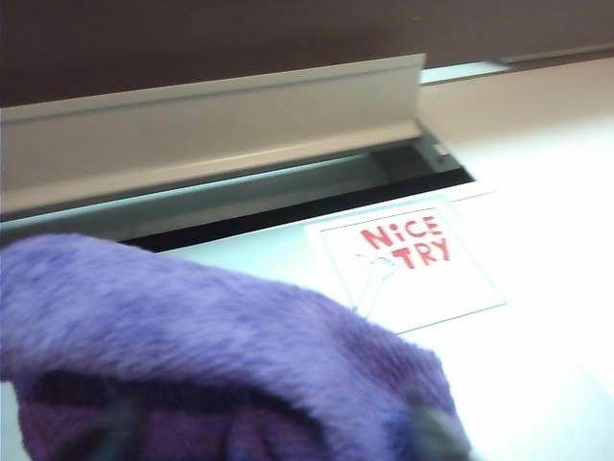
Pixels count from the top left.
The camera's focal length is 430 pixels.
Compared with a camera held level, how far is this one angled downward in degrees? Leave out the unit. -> 46
